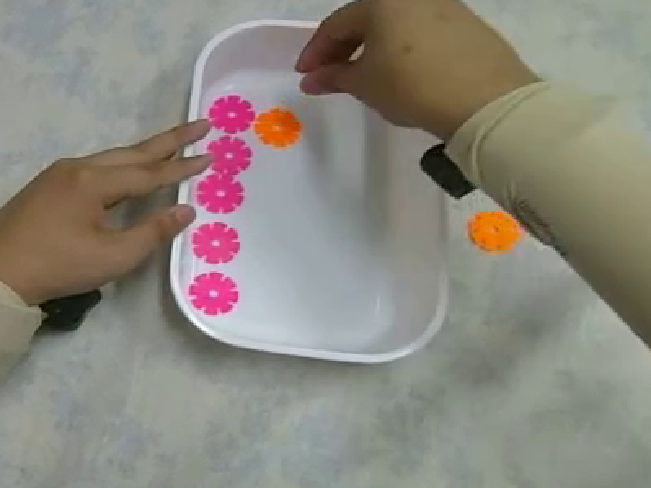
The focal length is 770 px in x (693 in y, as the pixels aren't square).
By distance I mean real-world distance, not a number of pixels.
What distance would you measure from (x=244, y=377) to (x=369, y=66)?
0.231 m

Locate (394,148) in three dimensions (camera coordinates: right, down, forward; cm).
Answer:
(4.6, -7.6, 58.9)

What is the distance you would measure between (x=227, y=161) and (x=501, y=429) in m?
0.260

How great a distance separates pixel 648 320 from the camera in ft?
1.271

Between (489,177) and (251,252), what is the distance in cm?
18.6

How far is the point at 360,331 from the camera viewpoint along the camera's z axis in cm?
53.3

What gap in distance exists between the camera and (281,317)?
522 mm

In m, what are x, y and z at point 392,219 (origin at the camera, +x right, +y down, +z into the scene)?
(0.042, -0.019, 0.569)

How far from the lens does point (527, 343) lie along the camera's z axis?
56.3 cm

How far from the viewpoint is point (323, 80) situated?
1.657 ft

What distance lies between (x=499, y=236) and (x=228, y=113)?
0.680 feet

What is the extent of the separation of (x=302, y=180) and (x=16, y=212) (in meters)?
0.217

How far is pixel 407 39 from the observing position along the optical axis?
1.364 ft

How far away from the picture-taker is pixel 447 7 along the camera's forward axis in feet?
1.429

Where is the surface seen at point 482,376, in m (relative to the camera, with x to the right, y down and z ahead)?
(0.094, 0.093, 0.549)

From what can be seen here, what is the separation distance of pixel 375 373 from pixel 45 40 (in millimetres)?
355

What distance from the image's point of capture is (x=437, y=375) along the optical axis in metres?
0.545

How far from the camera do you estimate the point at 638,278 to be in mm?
384
